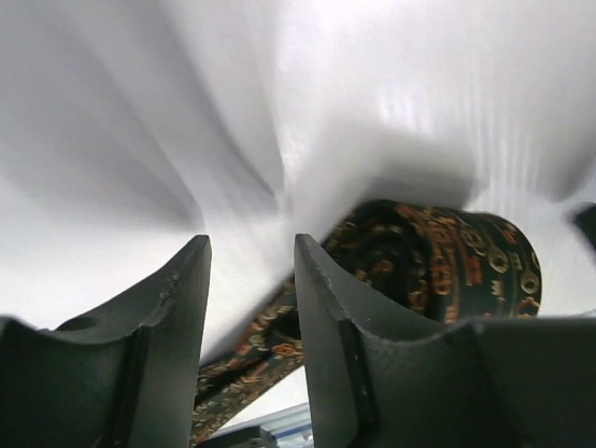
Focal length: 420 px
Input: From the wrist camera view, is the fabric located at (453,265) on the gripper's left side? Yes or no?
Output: no
